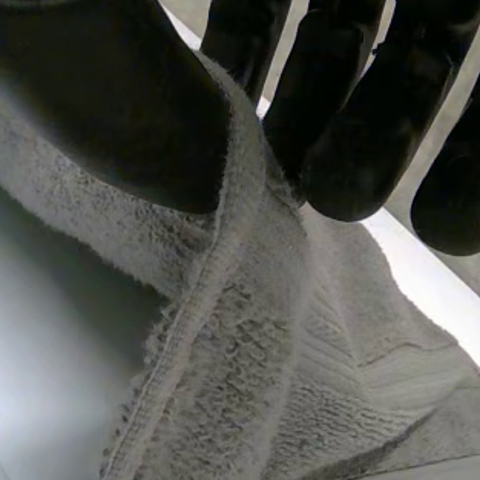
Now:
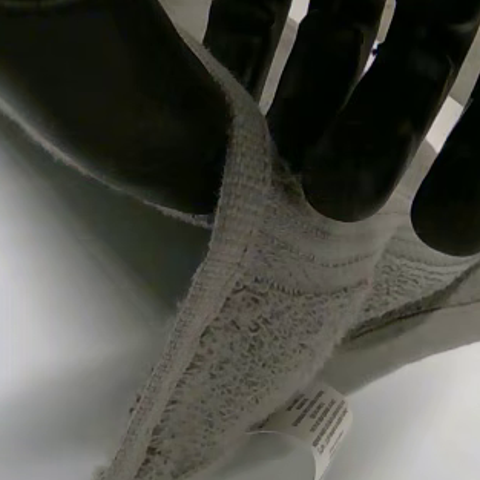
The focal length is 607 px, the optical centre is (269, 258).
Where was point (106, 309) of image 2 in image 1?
out of view
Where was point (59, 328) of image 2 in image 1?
out of view
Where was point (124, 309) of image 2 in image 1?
out of view
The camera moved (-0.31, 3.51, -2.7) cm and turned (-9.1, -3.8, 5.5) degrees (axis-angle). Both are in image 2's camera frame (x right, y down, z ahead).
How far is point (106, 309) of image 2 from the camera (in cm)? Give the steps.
Same point in image 1: out of view, so can't triangulate
Estimated depth ≈ 20.3 cm
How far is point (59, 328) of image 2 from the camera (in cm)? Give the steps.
Same point in image 1: out of view, so can't triangulate
Estimated depth ≈ 19.0 cm
